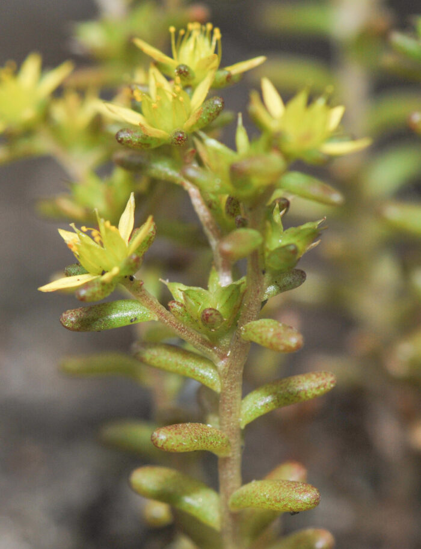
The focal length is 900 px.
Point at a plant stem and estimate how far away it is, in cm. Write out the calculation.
Position in the image: (234, 391)
Opposite edges: (225, 548), (258, 208)
Size in the image = √((258 - 225)² + (548 - 208)²) = 342 px
True size ≈ 2.4 cm
Depth = focal length × true size / size in the image = 900 × 2.4 / 342 = 6.3 cm
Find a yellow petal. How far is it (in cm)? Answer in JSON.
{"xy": [68, 282], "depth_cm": 6.1}
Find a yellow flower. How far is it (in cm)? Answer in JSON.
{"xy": [195, 55], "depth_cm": 6.8}
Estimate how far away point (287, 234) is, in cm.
5.9
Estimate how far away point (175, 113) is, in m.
0.063
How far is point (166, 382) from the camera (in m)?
0.089
